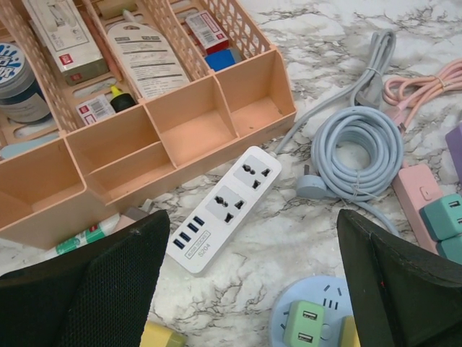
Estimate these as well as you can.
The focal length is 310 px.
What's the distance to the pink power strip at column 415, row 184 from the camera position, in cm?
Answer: Depth: 38.0 centimetres.
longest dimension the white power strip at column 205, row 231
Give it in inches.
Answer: It's 6.1 inches long.
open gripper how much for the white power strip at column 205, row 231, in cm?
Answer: Around 4.9 centimetres across.
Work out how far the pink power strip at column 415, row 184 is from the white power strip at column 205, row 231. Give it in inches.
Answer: Best guess: 10.0 inches.
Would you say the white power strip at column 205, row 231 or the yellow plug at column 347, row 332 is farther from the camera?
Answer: The white power strip is further away.
